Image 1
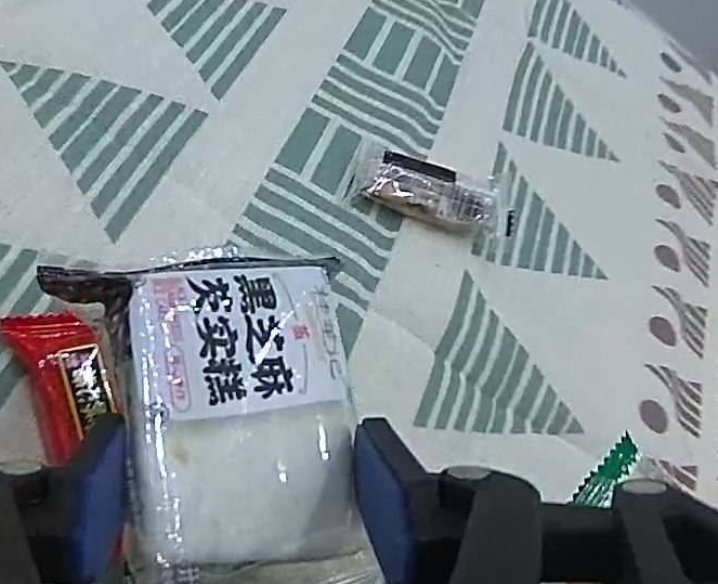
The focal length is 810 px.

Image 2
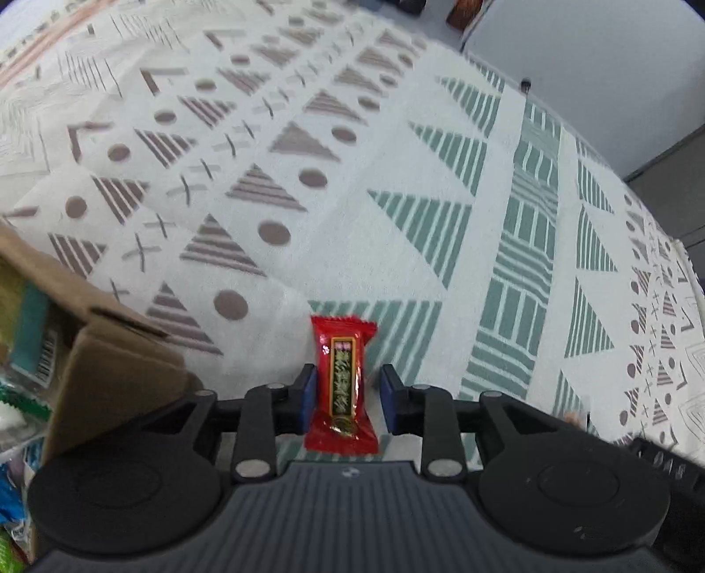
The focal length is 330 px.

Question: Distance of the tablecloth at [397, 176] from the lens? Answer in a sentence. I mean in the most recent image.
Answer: The tablecloth at [397, 176] sits about 20.4 cm away.

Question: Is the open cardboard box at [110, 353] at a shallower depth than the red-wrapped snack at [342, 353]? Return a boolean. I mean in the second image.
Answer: true

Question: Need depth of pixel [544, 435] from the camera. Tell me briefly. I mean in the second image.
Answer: Maybe 6.4 cm.

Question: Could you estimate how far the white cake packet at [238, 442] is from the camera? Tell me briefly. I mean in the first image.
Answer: Around 13.7 cm.

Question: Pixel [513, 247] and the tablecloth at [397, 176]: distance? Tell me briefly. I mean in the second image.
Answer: Approximately 9.8 cm.

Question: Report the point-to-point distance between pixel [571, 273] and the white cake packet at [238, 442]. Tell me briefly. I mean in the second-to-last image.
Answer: Around 23.0 cm, point to point.

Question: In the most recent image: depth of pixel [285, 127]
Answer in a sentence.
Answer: I'd estimate 19.6 cm.

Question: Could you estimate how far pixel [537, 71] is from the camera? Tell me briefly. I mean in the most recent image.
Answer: Maybe 88.8 cm.

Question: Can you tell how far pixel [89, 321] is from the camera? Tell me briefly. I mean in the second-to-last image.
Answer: 20.6 cm.

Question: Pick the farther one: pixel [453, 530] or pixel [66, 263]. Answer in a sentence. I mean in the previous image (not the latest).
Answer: Pixel [66, 263] is more distant.

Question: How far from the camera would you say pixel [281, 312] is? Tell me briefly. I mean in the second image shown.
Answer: Roughly 15.8 cm.

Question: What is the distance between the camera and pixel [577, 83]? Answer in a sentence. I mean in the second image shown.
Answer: It's about 82.2 cm away.

